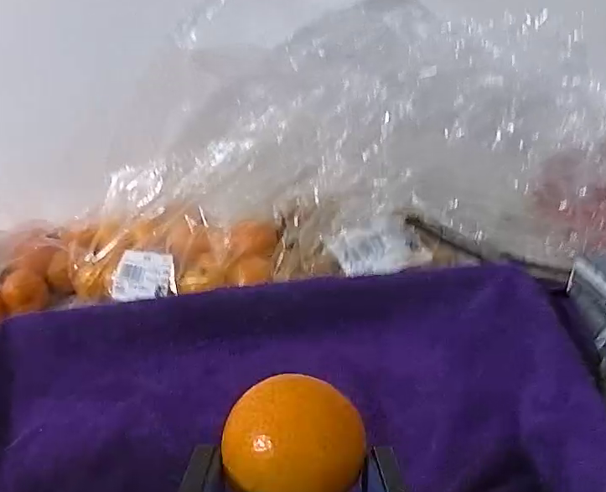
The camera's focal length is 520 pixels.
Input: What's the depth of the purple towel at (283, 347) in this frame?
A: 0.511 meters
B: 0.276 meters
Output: B: 0.276 meters
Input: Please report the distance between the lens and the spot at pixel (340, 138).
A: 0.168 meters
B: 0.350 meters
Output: B: 0.350 meters
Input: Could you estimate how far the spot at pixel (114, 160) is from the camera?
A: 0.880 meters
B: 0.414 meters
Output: B: 0.414 meters
